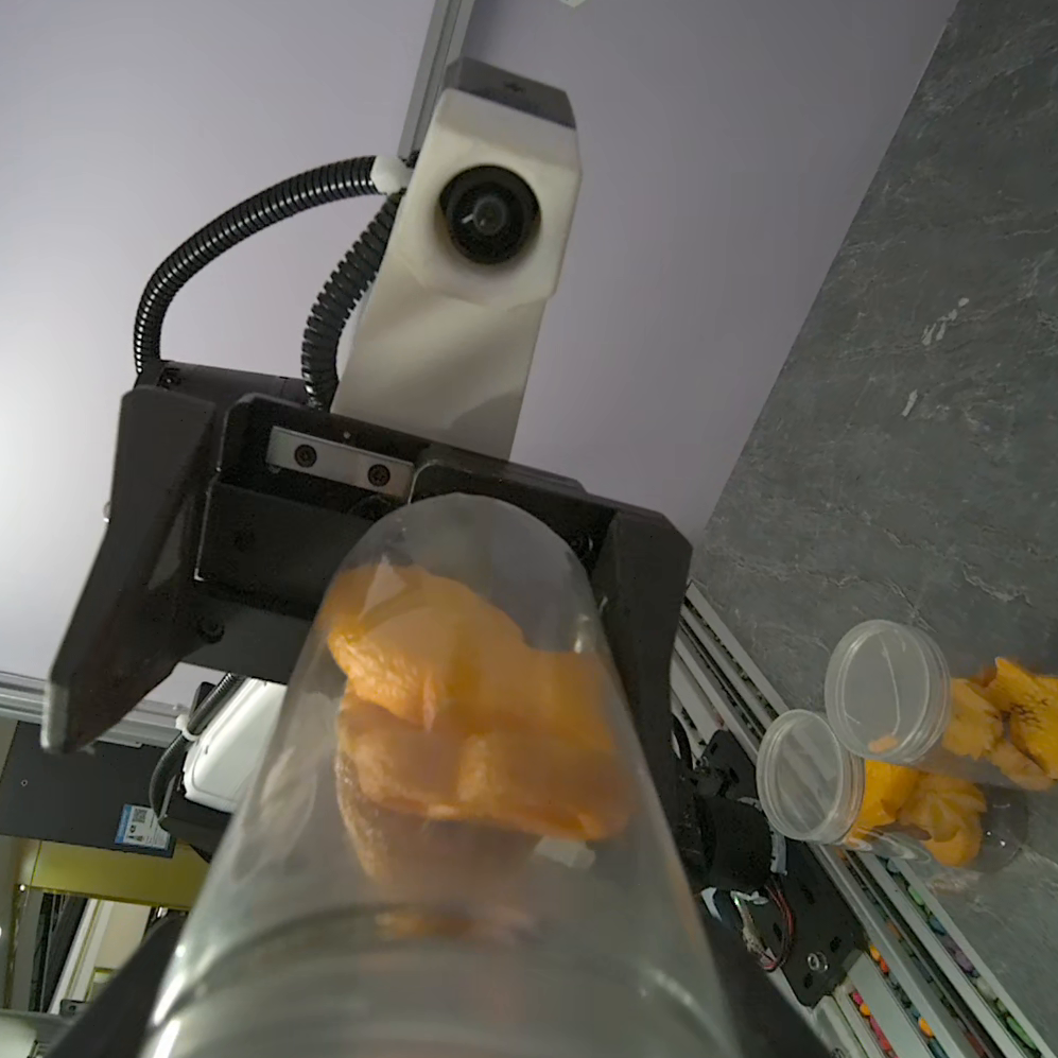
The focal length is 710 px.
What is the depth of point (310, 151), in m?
0.592
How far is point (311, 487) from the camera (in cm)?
16.7
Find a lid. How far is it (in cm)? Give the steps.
Pixel: (810, 776)
Opposite edges: (758, 771), (863, 780)
Span in the image = √((863 − 758)² + (780 − 771)²) = 105 px
Physical span ≈ 5.7 cm
Depth = focal length × physical span / span in the image = 710 × 5.7 / 105 = 38.5 cm
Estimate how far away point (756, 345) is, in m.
0.665
